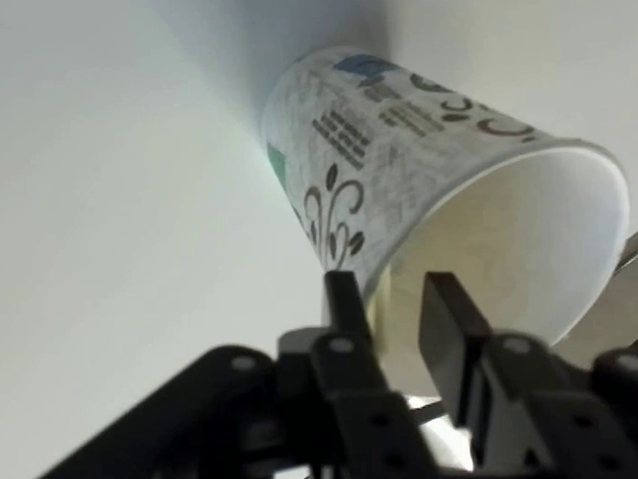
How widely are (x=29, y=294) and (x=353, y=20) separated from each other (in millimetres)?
170

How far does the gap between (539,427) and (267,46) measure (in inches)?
7.55

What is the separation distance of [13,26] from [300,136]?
3.93 inches

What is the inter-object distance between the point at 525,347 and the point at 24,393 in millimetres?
244

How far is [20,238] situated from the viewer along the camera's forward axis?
25.3 cm

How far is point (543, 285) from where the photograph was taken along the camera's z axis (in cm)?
23.1

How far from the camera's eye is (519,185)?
0.227m

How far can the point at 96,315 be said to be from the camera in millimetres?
290

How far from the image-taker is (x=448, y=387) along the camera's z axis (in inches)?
6.02

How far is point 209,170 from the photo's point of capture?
0.898ft

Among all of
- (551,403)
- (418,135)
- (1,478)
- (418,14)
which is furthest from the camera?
(1,478)

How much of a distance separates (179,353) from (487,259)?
0.525 feet

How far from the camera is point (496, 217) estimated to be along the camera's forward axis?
237 mm

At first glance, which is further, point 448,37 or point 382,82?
point 448,37

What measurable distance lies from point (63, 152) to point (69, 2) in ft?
0.177

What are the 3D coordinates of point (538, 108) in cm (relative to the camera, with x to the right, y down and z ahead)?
(10.5, -6.3, 33.7)

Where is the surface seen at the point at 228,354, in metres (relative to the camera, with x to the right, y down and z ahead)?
(-0.016, 0.021, 0.121)

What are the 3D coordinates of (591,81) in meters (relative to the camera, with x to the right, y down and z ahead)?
(0.132, -0.077, 0.343)

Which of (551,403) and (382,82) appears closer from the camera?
(551,403)

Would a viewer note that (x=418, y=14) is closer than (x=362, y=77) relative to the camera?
No

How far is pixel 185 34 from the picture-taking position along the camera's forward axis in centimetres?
23.8

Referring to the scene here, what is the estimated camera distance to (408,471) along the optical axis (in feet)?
0.289

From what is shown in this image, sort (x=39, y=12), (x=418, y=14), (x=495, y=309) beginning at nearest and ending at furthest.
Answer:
1. (x=39, y=12)
2. (x=495, y=309)
3. (x=418, y=14)
